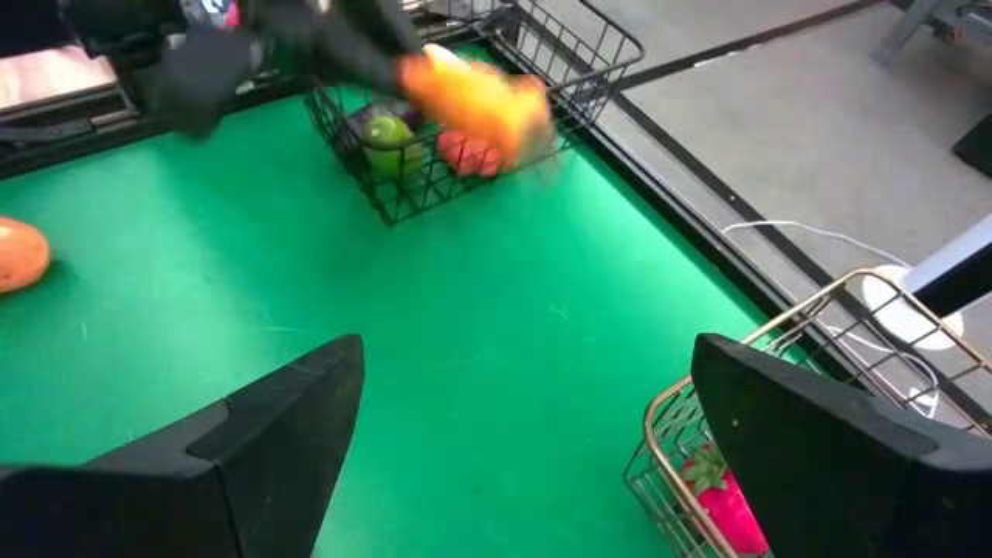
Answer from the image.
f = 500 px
What's the horizontal offset of the fruit at column 25, row 254 from the tool tip in this view? Answer: That's 36.0 cm to the left.
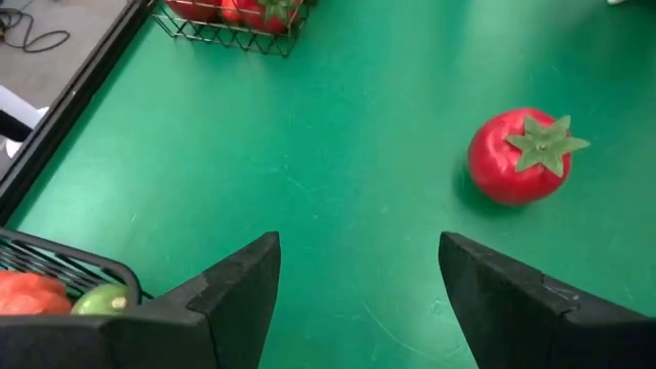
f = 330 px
What's the horizontal offset of the tomato at column 523, row 145 from the tool tip in this view? Answer: That's 11.9 cm to the right.
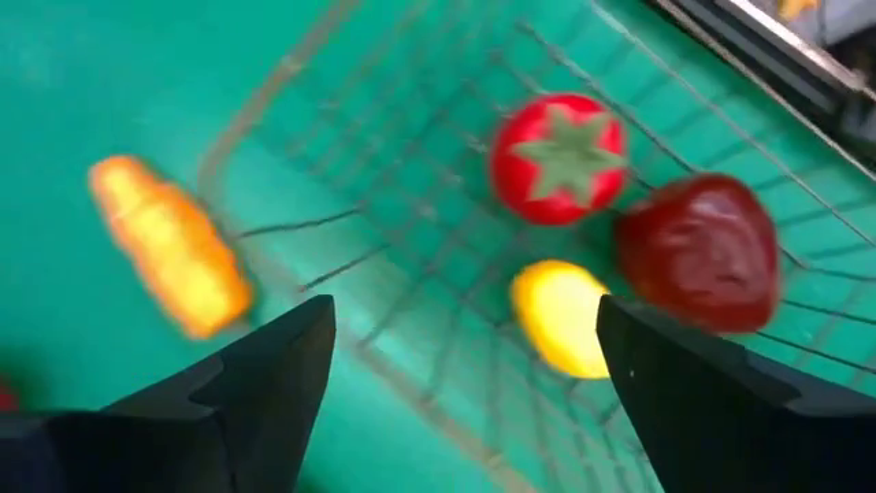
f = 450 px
What's the horizontal offset of the tomato at column 557, row 156 from the tool tip in this view? Answer: That's 4.6 cm to the right.
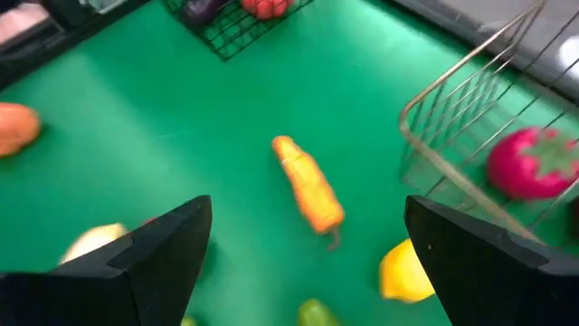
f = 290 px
What's the horizontal offset of the tomato at column 534, row 158 from the tool tip in this view? Answer: That's 20.6 cm to the right.
